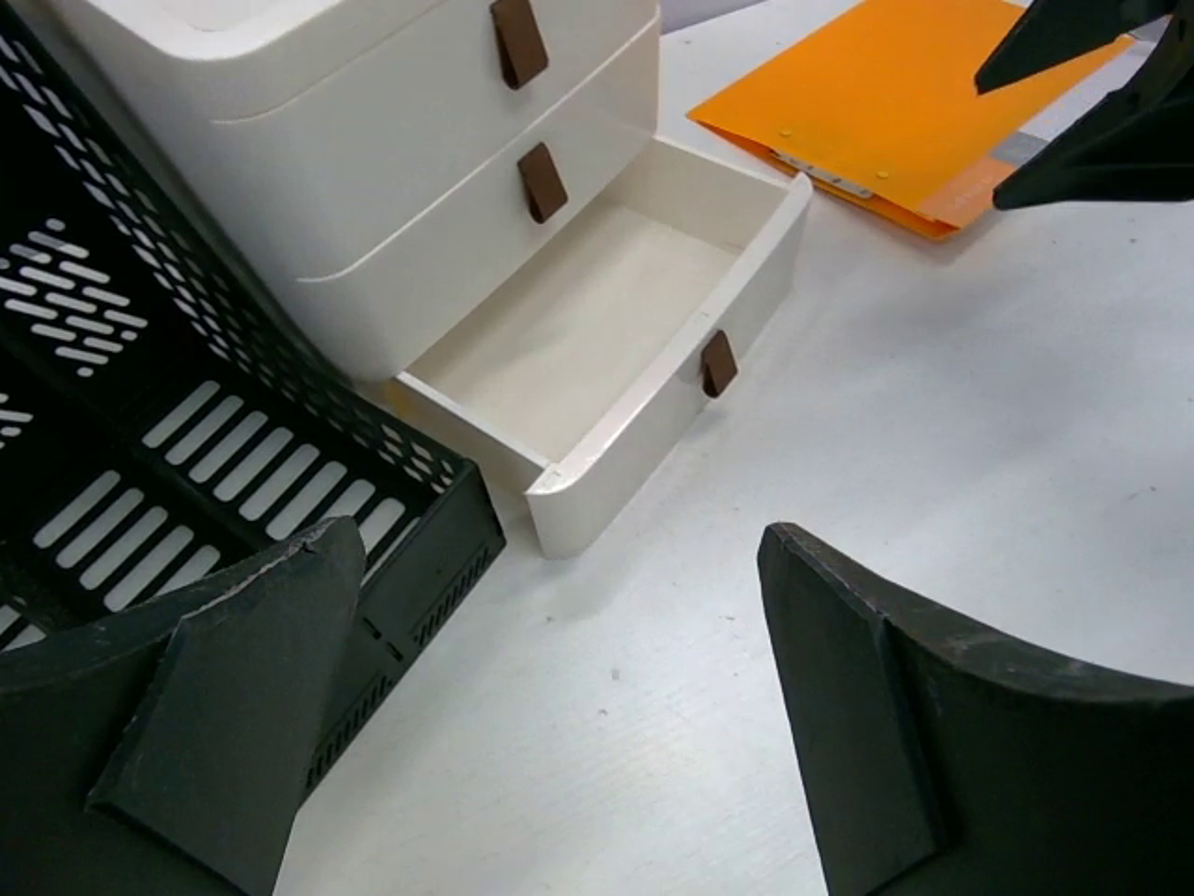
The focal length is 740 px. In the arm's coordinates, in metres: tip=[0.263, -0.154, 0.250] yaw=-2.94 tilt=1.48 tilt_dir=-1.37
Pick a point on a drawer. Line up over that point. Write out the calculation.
Drawer: at (375, 316)
Where the gripper would land: (596, 771)
Error right in the image ~ -0.101 m
Error up in the image ~ 0.181 m
Image right, in the arm's axes = (cos(yaw), sin(yaw)) = (cos(-2.94), sin(-2.94)) = (-0.980, -0.200)
Image up, in the arm's axes = (-sin(yaw), cos(yaw)) = (0.200, -0.980)
Move = error right * image right + error up * image up = -0.101 * (-0.980, -0.200) + 0.181 * (0.200, -0.980) = (0.135, -0.157) m
New position = tip + move = (0.263, -0.154) + (0.135, -0.157) = (0.398, -0.311) m
Distance to move = sqrt(0.135**2 + (-0.157)**2) = 0.207 m
Lined up already (within 0.02 m)? 0.207 >= 0.02, so no
